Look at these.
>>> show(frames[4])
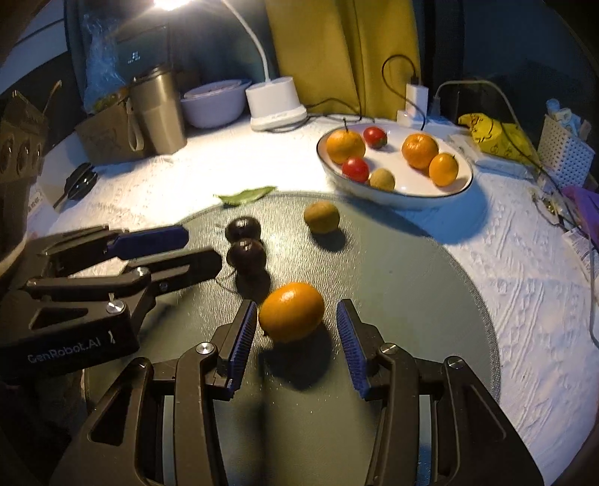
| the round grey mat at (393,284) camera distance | 14.6 cm |
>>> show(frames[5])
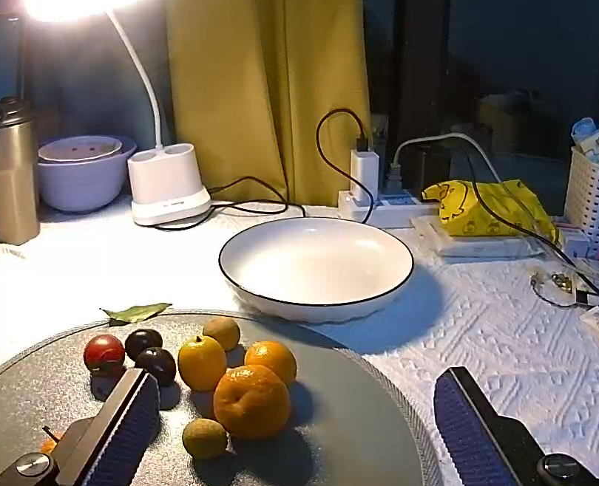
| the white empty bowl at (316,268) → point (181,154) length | 25.1 cm |
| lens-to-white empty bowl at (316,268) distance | 44.3 cm |
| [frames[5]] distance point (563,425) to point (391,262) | 22.7 cm |
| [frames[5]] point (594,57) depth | 55.8 cm |
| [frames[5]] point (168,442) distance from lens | 24.5 cm |
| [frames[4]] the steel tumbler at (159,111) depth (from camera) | 28.0 cm |
